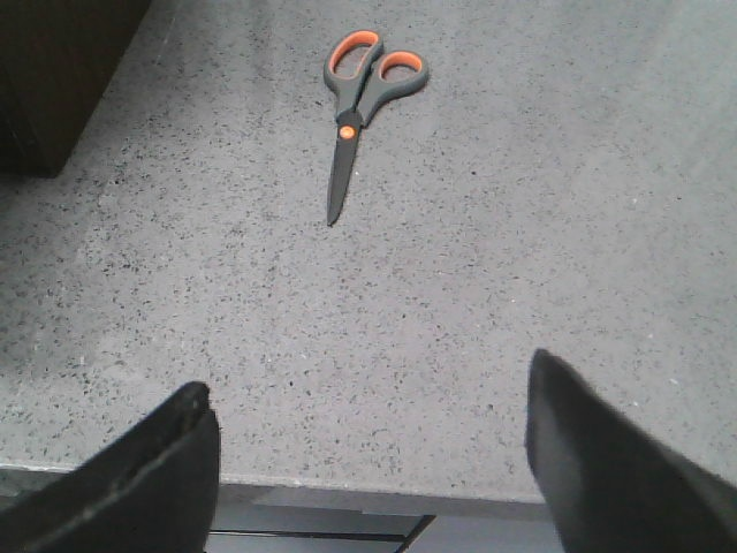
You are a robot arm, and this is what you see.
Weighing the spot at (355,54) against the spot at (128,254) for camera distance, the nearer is the spot at (128,254).
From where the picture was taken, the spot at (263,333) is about 12.0 in away.
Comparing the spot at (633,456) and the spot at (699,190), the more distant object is the spot at (699,190).
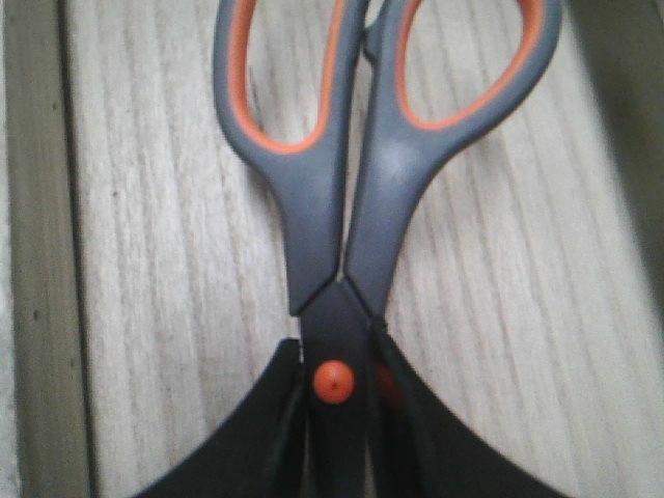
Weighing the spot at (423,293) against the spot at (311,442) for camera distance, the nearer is the spot at (311,442).
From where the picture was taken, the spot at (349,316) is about 4.3 in away.
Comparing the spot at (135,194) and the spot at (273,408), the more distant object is the spot at (135,194).
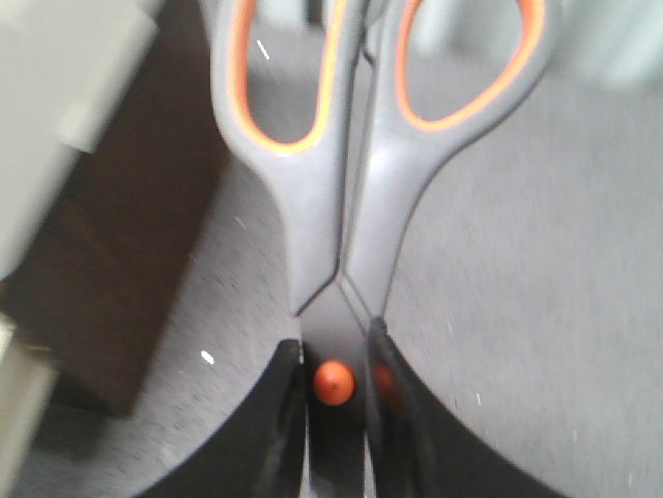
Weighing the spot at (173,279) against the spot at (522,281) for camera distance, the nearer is the spot at (173,279).
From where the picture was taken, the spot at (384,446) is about 3.4 in away.
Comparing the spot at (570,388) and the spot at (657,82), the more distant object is the spot at (657,82).
